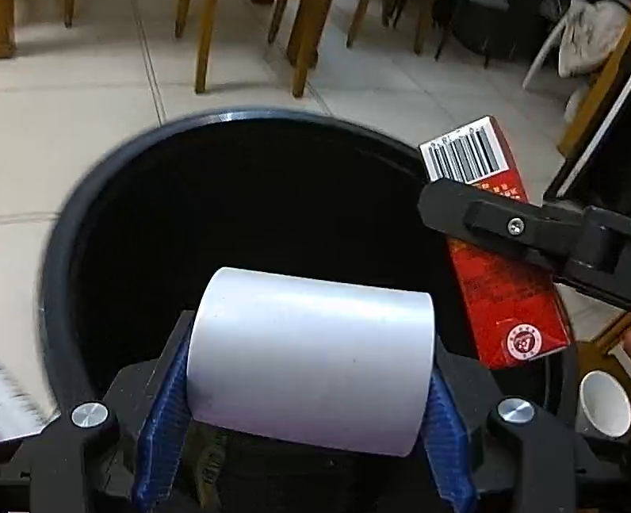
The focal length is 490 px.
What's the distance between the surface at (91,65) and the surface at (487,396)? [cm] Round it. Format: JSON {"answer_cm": 181}
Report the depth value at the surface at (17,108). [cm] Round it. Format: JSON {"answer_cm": 128}
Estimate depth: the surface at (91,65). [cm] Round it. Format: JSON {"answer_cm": 153}
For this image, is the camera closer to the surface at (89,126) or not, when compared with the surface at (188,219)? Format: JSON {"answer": false}
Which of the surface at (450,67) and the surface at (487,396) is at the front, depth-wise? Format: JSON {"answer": "surface at (487,396)"}
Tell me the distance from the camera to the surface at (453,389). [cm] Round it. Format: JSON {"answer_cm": 10}
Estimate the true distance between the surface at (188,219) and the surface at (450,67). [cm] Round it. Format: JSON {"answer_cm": 252}
